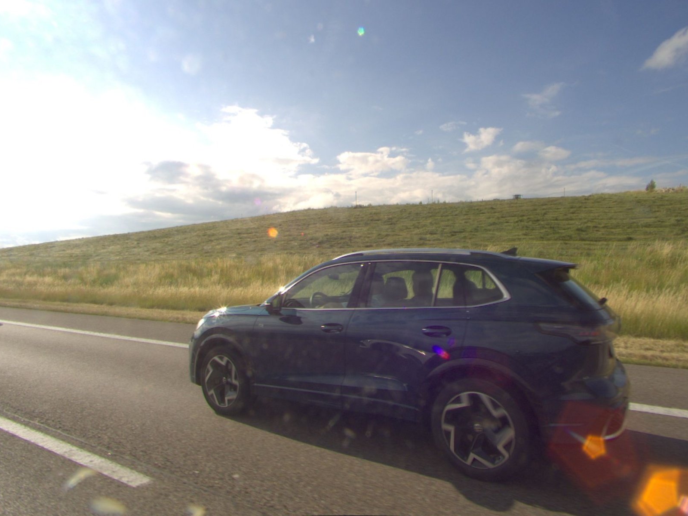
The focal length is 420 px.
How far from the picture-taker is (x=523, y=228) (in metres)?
39.9

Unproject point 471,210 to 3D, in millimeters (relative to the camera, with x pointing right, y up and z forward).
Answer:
(19296, 6955, 63473)

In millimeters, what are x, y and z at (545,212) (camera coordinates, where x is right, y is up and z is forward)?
(24474, 5333, 50949)

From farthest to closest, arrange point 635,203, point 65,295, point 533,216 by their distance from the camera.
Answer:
point 635,203, point 533,216, point 65,295

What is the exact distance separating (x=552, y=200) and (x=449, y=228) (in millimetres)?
27634

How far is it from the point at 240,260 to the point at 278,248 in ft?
21.6

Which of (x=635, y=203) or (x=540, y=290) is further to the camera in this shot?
(x=635, y=203)

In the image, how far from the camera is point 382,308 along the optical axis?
351cm

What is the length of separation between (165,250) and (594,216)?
51.9m

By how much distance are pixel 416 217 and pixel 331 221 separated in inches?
587

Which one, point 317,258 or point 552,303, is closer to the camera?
point 552,303

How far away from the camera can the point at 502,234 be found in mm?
38662

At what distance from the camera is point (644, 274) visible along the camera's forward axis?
57.3ft

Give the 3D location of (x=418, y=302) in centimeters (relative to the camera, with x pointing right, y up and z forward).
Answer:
(65, -37, 366)

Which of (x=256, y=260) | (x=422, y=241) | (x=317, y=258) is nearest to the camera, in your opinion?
(x=317, y=258)

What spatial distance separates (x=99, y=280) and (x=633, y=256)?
3920 centimetres

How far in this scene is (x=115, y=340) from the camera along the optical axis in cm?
938

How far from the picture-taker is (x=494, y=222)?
44.4m

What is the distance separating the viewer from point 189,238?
240 feet

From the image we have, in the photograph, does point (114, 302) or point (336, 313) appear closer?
point (336, 313)

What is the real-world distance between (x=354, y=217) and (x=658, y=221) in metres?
44.7

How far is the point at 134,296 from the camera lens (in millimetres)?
20904

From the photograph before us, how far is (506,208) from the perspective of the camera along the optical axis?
61.1 metres
